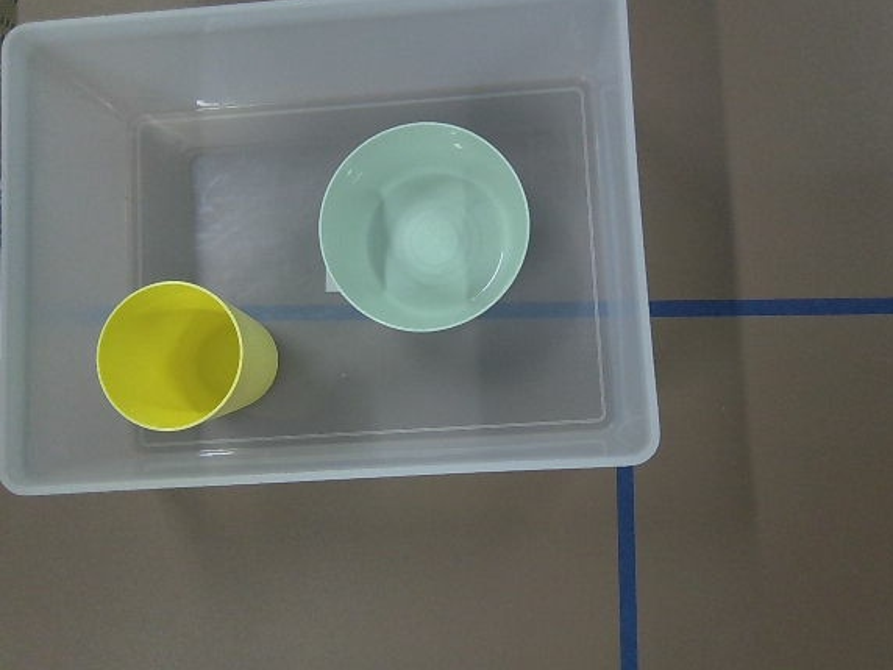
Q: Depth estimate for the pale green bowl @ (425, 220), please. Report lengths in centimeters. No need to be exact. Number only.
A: 45
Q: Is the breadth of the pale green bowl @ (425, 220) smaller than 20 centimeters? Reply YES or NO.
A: YES
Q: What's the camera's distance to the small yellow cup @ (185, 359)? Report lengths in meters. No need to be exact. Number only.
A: 0.43
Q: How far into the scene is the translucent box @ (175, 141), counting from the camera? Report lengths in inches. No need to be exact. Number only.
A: 18
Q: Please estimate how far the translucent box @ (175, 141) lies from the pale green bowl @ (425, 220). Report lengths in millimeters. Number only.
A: 172
